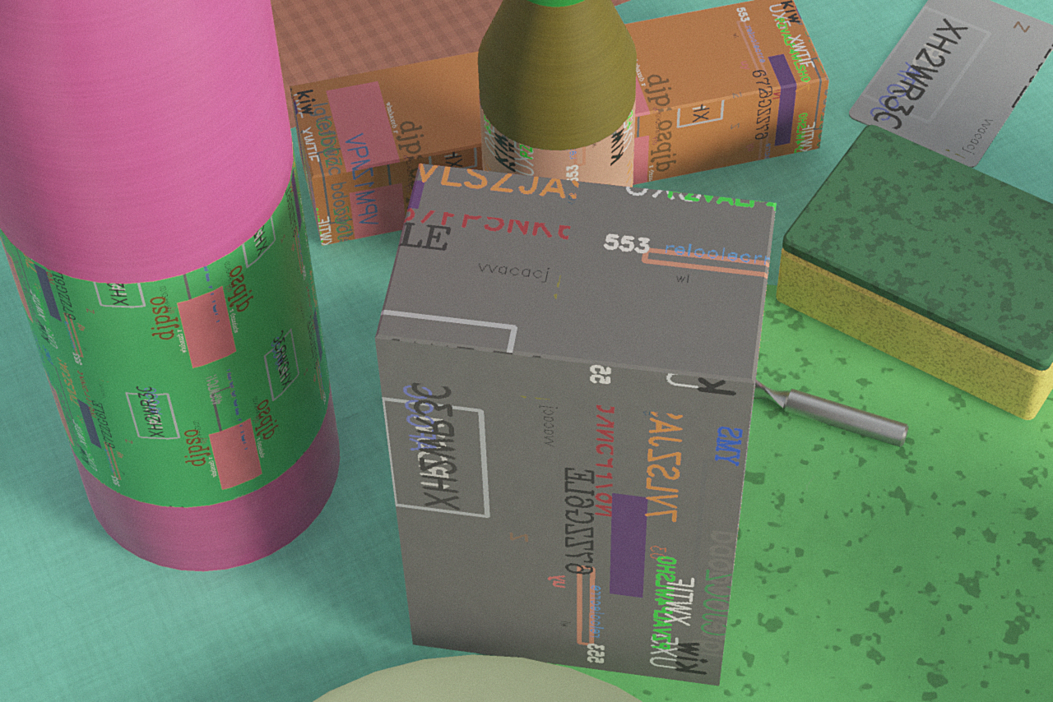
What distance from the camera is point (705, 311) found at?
56.7 centimetres

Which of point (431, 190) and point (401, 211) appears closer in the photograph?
point (431, 190)

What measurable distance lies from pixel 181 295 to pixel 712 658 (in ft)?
0.666

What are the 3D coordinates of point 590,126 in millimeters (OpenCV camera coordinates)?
(20, -72, 688)

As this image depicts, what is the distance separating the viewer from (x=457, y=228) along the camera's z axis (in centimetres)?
58.6

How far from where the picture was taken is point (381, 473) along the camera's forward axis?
2.433 ft

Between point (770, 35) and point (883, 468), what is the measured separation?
0.580 ft

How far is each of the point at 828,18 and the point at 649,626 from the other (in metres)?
0.311

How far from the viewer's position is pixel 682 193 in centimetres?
59.2

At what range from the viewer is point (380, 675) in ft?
2.197

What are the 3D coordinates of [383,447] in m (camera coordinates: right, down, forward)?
(-0.050, 0.034, 0.748)

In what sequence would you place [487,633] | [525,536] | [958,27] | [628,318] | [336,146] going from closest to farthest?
[628,318] → [525,536] → [487,633] → [336,146] → [958,27]

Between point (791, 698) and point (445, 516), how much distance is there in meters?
0.136

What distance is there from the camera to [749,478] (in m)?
0.735

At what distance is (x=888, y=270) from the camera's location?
74.2 centimetres

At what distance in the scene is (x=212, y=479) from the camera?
26.65 inches

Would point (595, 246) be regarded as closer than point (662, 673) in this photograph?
Yes

